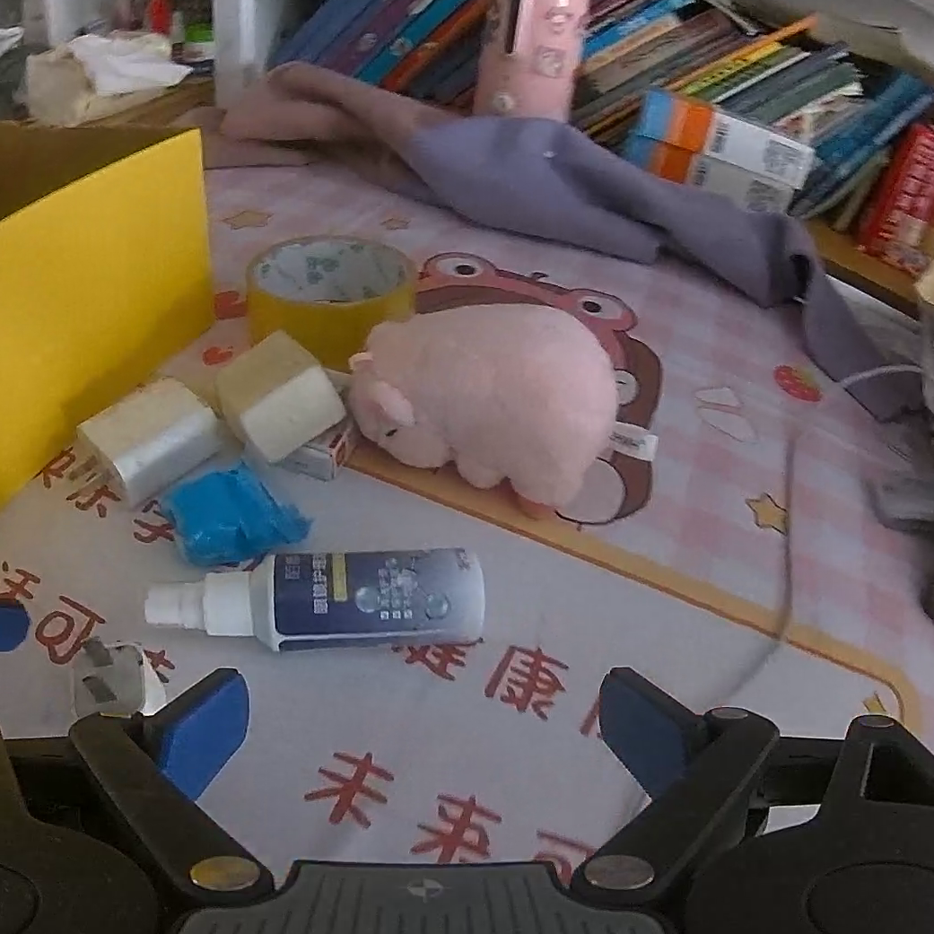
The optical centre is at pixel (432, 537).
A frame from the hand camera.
Q: Could you estimate the x, y, z coordinates of the yellow tape roll relative to the camera? I'd like them in mm, and the axes are x right, y down, z forward.
A: (-39, -137, 367)
Q: What is the position of the pink plush pig in mm, measured from the camera along the axes x right, y down, z forward?
A: (34, -48, 242)
